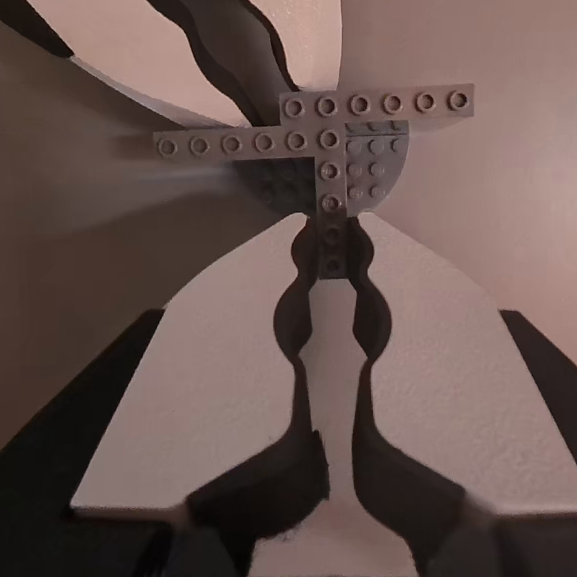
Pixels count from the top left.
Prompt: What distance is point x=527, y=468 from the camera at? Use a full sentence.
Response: As far as I can tell, point x=527, y=468 is 0.067 m from the camera.

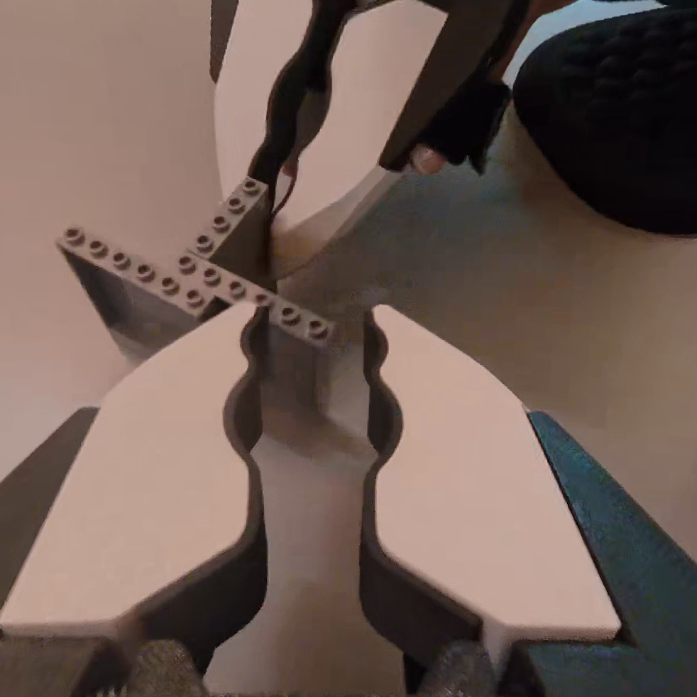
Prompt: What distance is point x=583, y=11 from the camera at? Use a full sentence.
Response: As far as I can tell, point x=583, y=11 is 0.329 m from the camera.

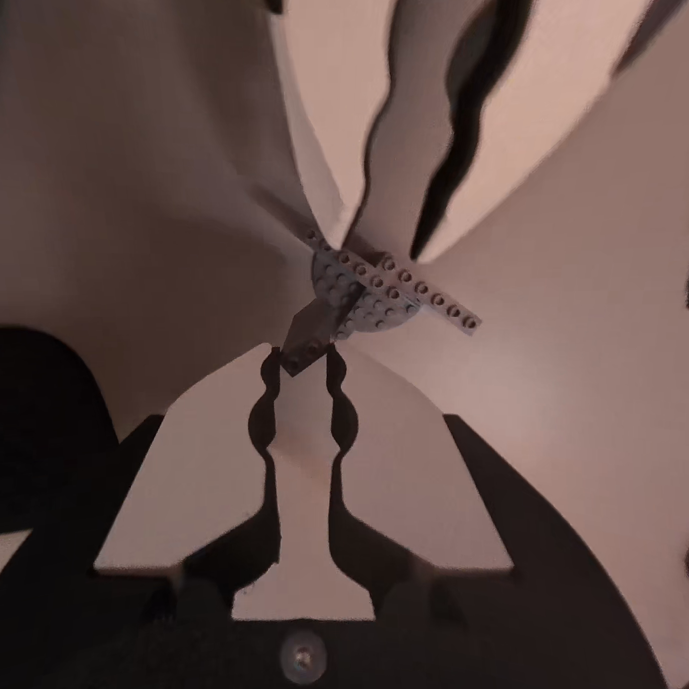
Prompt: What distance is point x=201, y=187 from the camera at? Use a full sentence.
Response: As far as I can tell, point x=201, y=187 is 0.209 m from the camera.

